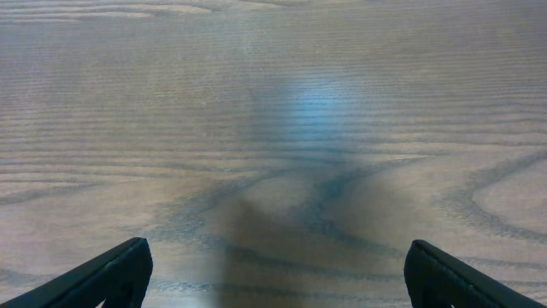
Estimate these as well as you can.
**Question:** Is point (478, 83) nearer to the point the photo was taken from than point (194, 268)?
**Answer:** No.

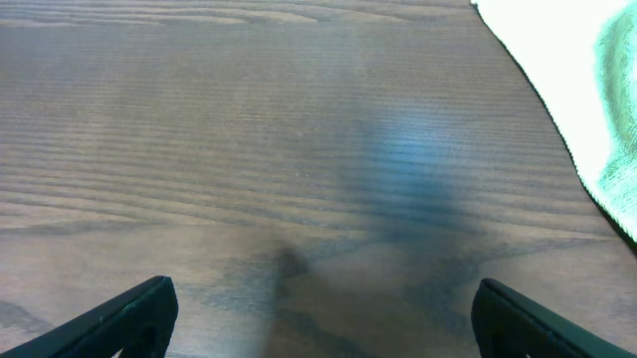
**Question:** Is point (397, 309) nearer to the point the photo was taken from than point (91, 162)?
**Answer:** Yes.

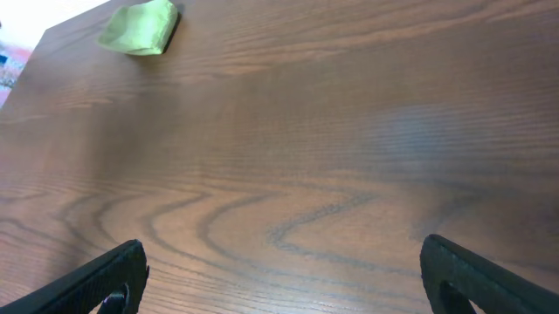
**Question:** Is point (410, 249) nearer to the point the photo was taken from than point (222, 177)?
**Answer:** Yes.

